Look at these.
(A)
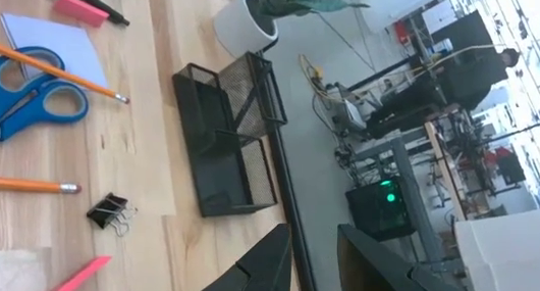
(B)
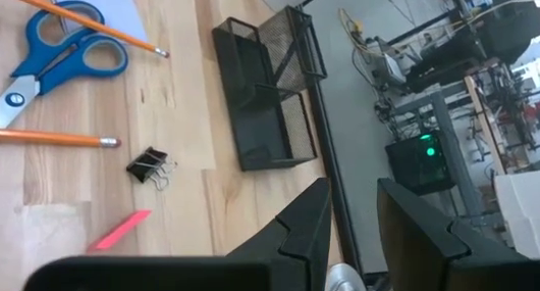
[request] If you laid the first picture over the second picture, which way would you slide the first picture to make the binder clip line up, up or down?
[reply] up
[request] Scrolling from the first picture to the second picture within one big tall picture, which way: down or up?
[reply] down
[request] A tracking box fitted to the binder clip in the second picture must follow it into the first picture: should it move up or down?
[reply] down
